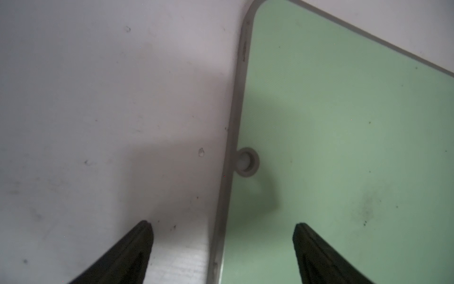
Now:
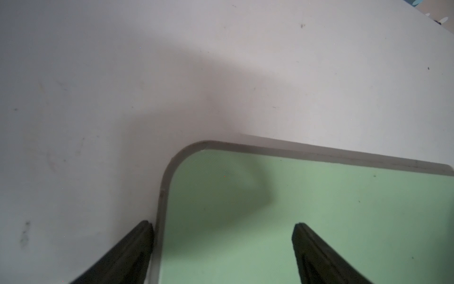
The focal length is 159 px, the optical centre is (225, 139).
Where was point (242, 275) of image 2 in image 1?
[334, 84]
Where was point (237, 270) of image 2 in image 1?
[331, 78]
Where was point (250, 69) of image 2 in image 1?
out of view
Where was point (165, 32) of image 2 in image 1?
out of view
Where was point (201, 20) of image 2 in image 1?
out of view
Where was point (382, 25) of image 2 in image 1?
out of view
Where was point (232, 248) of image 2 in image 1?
[330, 60]
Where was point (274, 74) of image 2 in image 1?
out of view
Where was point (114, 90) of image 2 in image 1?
out of view
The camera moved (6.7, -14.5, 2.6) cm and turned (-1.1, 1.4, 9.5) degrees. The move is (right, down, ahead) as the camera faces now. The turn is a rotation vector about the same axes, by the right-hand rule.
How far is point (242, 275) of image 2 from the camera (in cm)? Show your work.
Match in image 1: (334, 84)
Lens distortion: small, but non-square pixels can throw off triangulation
Estimated depth ≈ 10.7 cm
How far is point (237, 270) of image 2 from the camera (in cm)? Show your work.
Match in image 1: (331, 78)
Lens distortion: small, but non-square pixels can throw off triangulation
Estimated depth ≈ 10.6 cm
